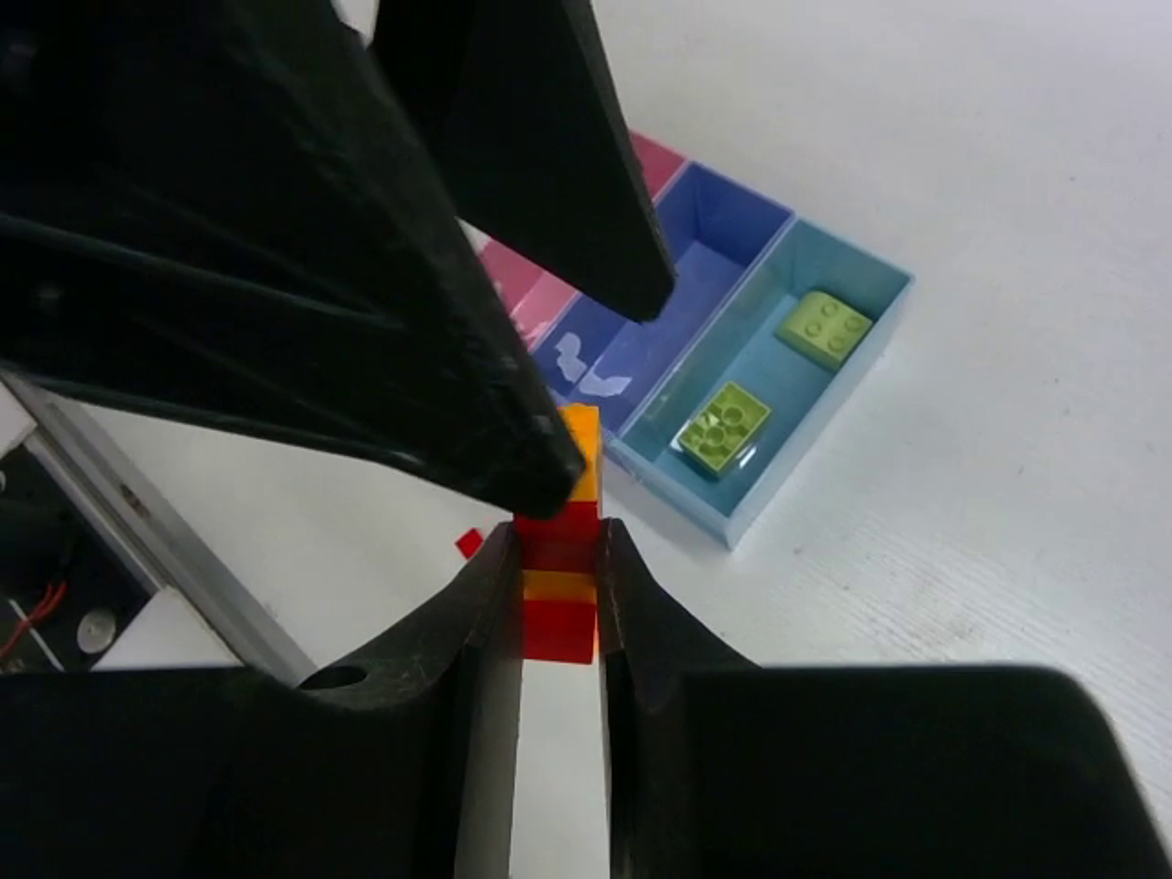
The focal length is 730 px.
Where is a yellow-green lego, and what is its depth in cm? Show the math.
Position in the image: (735, 412)
Opposite edges: (696, 458), (750, 396)
Size in the image = √((750 - 696)² + (458 - 396)²) = 82 px
Physical size ≈ 4.9 cm
Depth = focal length × physical size / size in the image = 730 × 4.9 / 82 = 43.6 cm
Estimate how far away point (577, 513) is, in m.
0.133
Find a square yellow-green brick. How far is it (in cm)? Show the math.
Position in the image: (824, 328)
Opposite edges: (806, 354), (840, 302)
Size in the image = √((840 - 806)² + (354 - 302)²) = 62 px
Physical size ≈ 3.6 cm
Depth = focal length × physical size / size in the image = 730 × 3.6 / 62 = 42.4 cm
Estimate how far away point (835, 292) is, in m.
0.432
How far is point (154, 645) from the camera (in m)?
0.482
